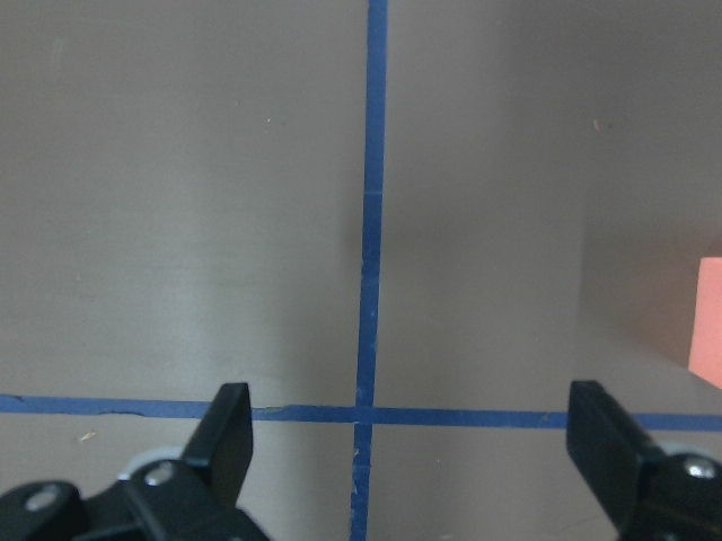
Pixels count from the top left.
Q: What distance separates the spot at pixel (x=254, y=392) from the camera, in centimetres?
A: around 29.3 cm
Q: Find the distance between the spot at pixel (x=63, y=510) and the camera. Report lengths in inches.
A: around 3.6 in
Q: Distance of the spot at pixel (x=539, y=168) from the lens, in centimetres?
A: around 27.5 cm
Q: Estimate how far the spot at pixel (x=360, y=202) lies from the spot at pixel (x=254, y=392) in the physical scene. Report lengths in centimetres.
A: around 12.0 cm
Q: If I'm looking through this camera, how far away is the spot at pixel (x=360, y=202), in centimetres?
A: around 27.7 cm
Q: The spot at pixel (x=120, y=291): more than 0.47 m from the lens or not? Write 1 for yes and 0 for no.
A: 0
